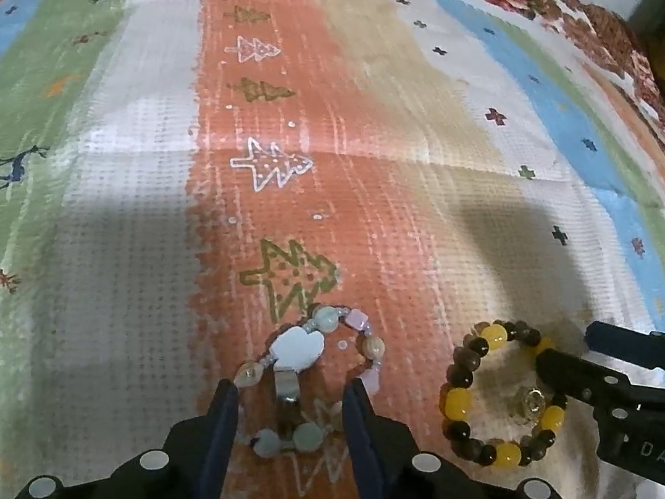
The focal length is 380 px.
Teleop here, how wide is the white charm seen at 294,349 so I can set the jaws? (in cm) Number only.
2.0
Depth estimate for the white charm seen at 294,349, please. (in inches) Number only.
5.7
